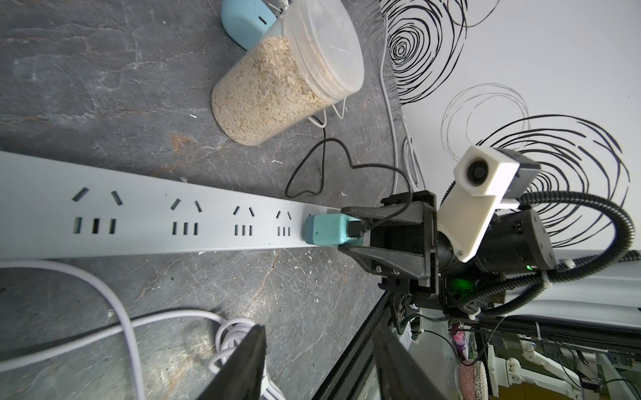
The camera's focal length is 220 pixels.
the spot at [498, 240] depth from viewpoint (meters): 0.217
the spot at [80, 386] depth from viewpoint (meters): 0.122
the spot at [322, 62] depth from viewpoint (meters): 0.136
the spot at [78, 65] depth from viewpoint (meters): 0.140
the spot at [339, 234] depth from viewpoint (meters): 0.209
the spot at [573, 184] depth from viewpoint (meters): 0.526
